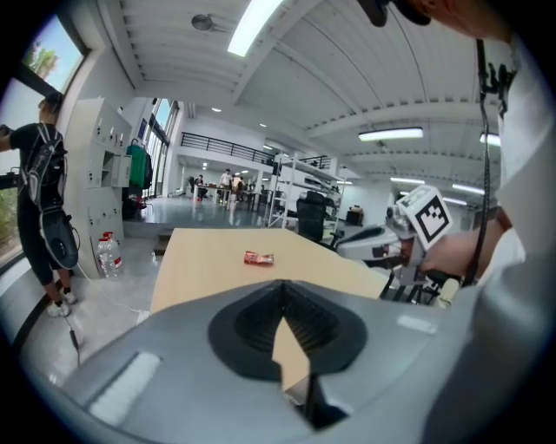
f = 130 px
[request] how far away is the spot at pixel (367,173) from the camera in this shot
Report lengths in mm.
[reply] 4476
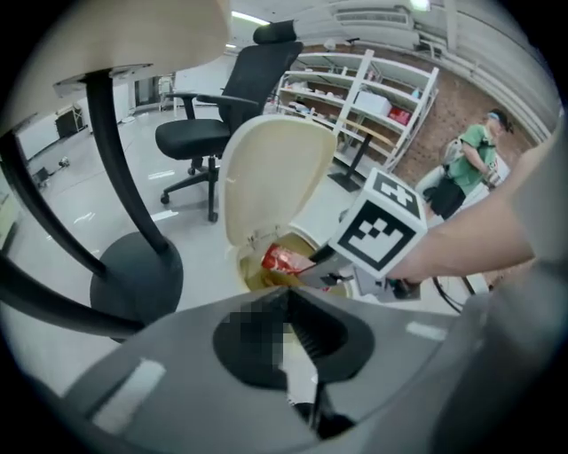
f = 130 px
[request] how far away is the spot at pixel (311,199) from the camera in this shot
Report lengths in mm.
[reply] 1098
